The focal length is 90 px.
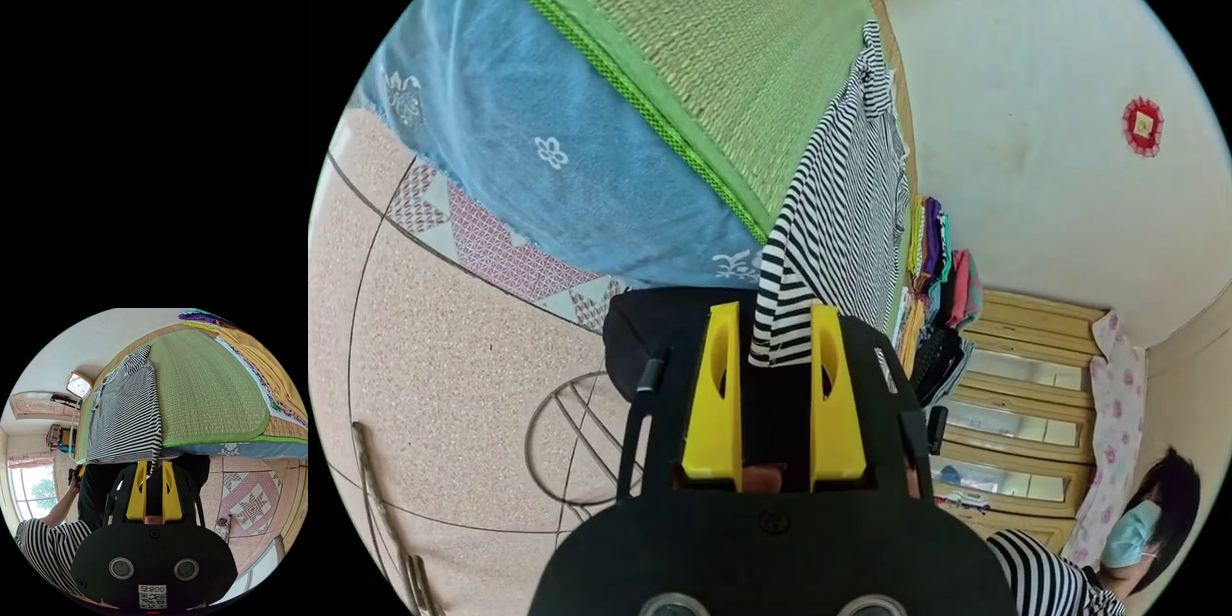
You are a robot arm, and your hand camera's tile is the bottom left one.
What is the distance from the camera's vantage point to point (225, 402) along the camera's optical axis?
12.1 cm

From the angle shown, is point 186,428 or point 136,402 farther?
point 136,402

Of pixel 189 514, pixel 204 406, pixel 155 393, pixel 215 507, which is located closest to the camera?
pixel 189 514

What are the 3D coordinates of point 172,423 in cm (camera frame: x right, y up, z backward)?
(4.2, 9.4, -19.1)

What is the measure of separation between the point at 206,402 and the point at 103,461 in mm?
469

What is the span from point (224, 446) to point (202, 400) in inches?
4.35

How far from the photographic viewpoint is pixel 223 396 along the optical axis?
0.12 meters

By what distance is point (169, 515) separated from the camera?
61 millimetres

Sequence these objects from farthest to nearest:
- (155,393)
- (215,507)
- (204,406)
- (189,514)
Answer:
(215,507) > (155,393) > (204,406) > (189,514)

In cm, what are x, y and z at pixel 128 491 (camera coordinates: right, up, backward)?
(-2.2, -2.3, -7.7)

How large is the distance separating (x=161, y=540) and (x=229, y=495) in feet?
2.56

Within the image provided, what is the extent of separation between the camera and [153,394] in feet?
0.69

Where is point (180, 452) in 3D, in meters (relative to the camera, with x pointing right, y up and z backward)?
(0.067, 0.033, -0.225)

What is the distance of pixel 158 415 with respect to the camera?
0.20 m

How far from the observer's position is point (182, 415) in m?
0.18

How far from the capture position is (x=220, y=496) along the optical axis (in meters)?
0.58

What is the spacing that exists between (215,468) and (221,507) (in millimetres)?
325

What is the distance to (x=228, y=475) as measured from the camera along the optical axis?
53.9cm

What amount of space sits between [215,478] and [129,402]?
72.5 centimetres

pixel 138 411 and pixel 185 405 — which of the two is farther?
pixel 138 411

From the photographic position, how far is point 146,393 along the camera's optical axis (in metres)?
0.23

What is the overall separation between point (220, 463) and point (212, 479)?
142 mm

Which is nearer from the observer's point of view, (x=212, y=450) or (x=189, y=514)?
(x=189, y=514)
